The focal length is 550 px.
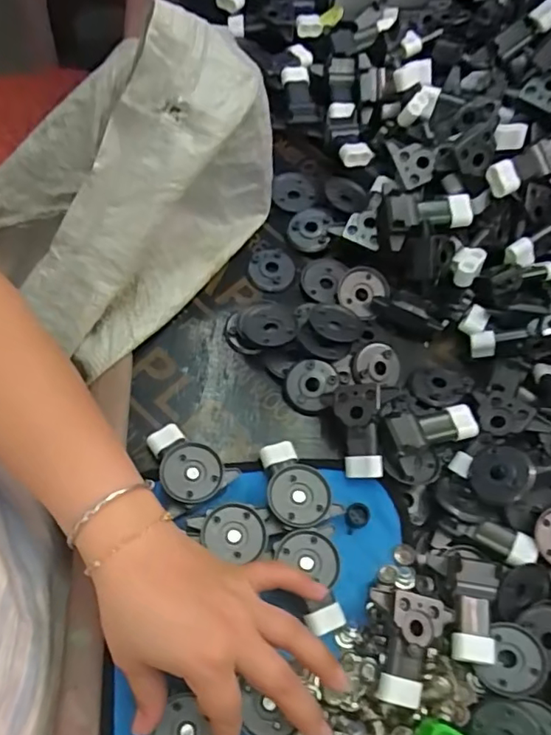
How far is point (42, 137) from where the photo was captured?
0.601m

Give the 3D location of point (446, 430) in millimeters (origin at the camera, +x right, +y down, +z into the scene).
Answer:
(122, 48, 411)

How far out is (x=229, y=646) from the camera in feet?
0.885

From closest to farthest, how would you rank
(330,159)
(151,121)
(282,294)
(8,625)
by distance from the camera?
1. (8,625)
2. (151,121)
3. (282,294)
4. (330,159)

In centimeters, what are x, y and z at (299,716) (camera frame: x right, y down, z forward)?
(1.3, 19.0, 28.3)

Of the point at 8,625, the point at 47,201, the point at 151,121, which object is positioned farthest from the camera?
the point at 47,201

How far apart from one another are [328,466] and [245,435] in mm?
66

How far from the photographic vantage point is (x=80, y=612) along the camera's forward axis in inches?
13.19

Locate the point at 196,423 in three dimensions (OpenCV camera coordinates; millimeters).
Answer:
(-61, 44, 416)

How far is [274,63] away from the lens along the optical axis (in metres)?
0.575

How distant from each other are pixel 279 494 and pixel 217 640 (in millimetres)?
120

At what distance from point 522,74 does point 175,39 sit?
30.8cm

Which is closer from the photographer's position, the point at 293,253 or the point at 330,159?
the point at 293,253

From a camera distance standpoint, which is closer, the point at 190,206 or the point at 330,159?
the point at 190,206

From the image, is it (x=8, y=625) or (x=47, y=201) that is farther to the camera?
(x=47, y=201)

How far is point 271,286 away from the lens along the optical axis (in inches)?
18.98

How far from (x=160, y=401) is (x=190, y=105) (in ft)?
0.664

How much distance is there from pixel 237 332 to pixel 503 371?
20.9 centimetres

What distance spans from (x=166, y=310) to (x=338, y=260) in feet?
0.504

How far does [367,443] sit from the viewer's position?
39.9 cm

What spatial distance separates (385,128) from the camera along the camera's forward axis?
0.532 meters

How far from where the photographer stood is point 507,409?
41.3cm

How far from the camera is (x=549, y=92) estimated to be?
505mm
